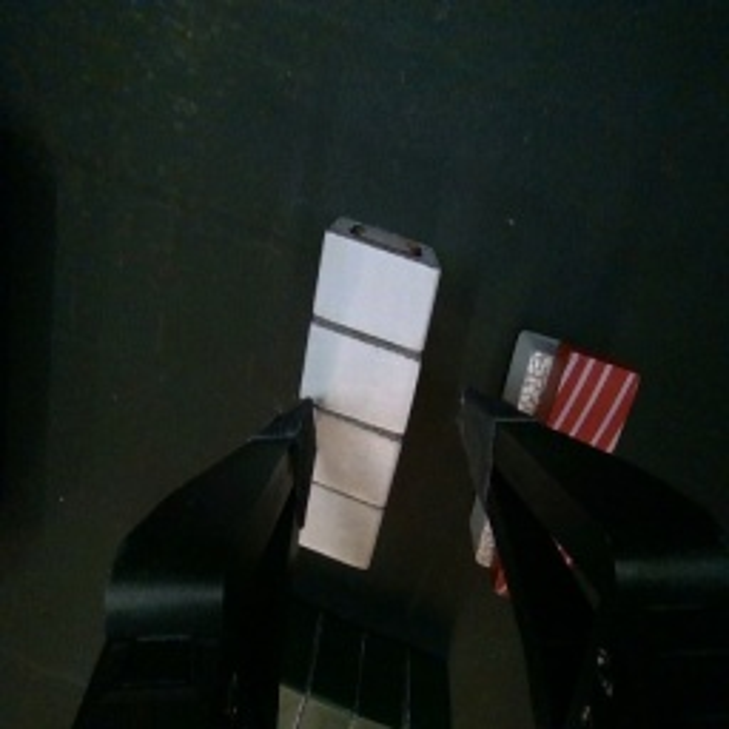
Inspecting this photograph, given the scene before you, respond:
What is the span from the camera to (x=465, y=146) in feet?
0.534

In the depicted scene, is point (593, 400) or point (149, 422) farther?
point (149, 422)

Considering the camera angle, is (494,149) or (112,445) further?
(112,445)

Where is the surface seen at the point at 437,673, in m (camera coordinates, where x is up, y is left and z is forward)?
(-0.113, -0.034, 0.215)

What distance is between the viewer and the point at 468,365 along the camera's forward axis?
18.2 cm

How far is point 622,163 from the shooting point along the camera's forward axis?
15.9 centimetres

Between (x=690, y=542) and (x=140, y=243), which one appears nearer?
(x=690, y=542)

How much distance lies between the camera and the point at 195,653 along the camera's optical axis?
0.230 ft

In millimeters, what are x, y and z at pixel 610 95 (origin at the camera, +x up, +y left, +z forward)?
(70, -85, 154)

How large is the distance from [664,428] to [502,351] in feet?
0.235

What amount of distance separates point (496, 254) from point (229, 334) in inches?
4.37

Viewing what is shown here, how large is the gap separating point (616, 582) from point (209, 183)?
0.166 m

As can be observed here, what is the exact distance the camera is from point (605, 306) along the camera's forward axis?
171 millimetres

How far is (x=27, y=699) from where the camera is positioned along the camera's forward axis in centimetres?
24.6

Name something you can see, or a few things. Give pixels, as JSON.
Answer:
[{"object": "white sushi roll", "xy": [371, 340]}]

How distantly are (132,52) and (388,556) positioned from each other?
0.190 meters

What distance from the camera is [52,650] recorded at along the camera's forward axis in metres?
0.237

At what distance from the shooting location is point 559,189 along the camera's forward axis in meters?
0.162
